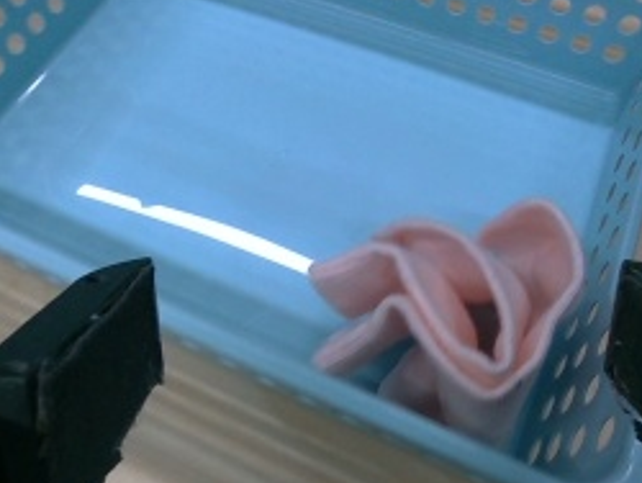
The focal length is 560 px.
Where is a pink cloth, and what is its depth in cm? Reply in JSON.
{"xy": [455, 291], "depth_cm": 17.8}
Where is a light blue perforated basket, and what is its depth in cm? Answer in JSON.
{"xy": [199, 104], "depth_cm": 26.8}
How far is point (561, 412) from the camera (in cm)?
17.0
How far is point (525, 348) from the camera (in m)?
0.163
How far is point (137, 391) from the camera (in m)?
0.084
